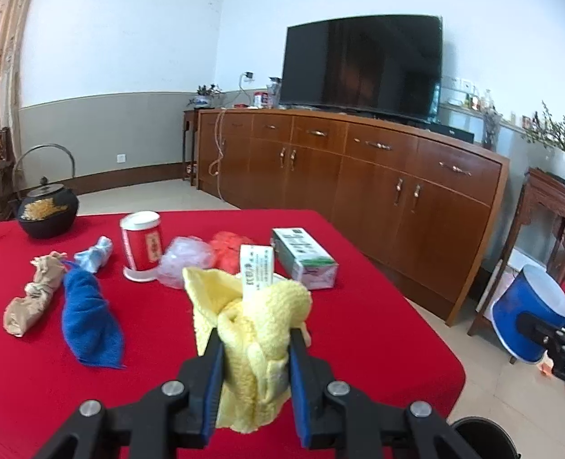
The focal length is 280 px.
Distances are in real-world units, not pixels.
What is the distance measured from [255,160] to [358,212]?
817 millimetres

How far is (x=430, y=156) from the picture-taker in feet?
3.323

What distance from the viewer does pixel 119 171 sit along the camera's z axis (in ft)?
7.596

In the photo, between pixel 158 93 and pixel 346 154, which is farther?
pixel 158 93

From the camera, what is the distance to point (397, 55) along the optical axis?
122.5cm

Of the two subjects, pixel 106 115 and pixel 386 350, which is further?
pixel 106 115

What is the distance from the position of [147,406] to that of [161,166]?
290.3 centimetres

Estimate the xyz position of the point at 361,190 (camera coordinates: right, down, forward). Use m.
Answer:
(0.384, -0.194, 1.288)

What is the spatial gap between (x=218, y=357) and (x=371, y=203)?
4.163 ft

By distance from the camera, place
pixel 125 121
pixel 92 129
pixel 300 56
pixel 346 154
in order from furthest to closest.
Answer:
pixel 125 121, pixel 92 129, pixel 300 56, pixel 346 154

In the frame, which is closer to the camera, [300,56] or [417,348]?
[417,348]

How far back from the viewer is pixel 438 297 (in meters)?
1.070

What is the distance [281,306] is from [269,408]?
0.042 m

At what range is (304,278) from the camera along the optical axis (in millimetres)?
347

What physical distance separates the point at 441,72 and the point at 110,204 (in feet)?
7.969

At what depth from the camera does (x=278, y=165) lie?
5.461 feet

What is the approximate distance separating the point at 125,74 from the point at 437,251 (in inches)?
110.76

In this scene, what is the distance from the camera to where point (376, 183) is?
4.021 ft

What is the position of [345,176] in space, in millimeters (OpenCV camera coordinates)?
(316, -269, 1340)

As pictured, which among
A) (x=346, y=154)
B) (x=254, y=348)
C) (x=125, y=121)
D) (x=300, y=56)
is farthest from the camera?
(x=125, y=121)

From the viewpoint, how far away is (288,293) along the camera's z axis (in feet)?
0.368

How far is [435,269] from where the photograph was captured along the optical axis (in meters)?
1.067

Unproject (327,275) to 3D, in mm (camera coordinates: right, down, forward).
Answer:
(59, 59, 357)
